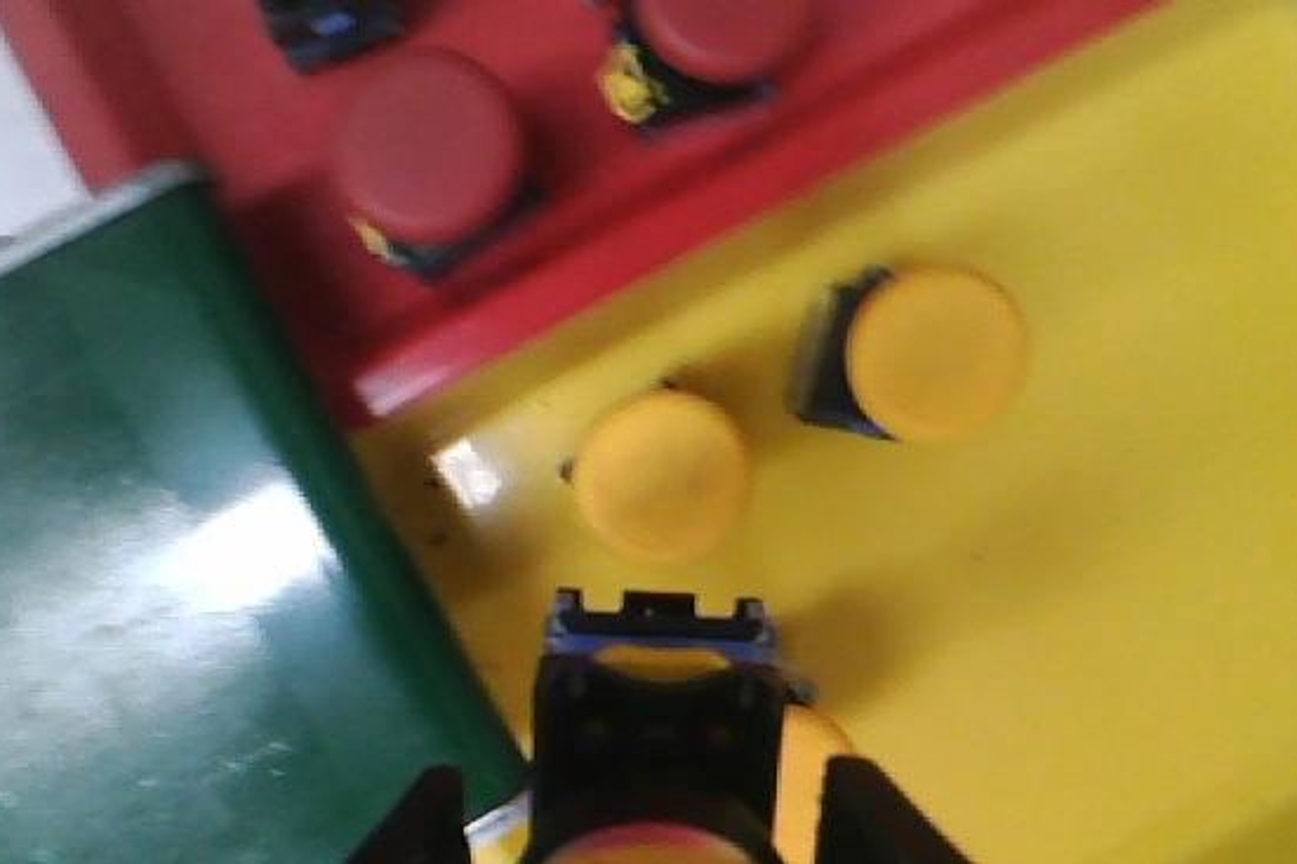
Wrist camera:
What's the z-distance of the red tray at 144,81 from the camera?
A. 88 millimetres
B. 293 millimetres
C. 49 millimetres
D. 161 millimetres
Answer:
B.
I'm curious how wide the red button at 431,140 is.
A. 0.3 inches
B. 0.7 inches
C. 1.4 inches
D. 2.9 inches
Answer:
C.
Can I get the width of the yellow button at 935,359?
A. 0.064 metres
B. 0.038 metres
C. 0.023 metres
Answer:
B.
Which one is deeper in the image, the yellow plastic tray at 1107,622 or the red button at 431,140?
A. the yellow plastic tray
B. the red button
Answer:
A.
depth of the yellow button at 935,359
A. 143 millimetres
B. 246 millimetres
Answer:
B.
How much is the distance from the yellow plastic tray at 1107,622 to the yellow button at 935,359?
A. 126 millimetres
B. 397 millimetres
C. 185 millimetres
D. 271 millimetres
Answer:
A.
